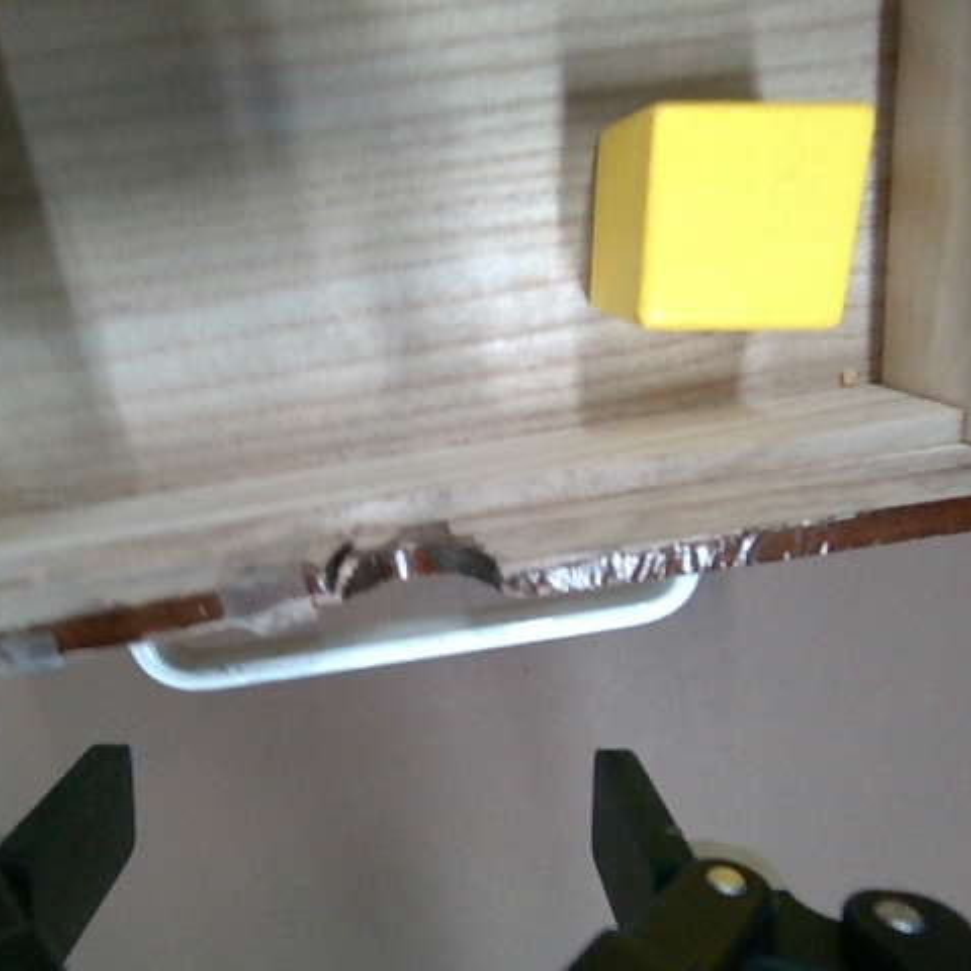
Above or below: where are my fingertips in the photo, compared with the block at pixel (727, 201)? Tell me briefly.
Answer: The fingertips appear below the block at pixel (727, 201) in the photo.
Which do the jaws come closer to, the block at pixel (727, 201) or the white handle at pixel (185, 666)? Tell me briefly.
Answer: The white handle, it's closer.
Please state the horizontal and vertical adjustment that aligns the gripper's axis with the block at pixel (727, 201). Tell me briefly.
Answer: Move 8.1 cm to the right and 12.7 cm up.
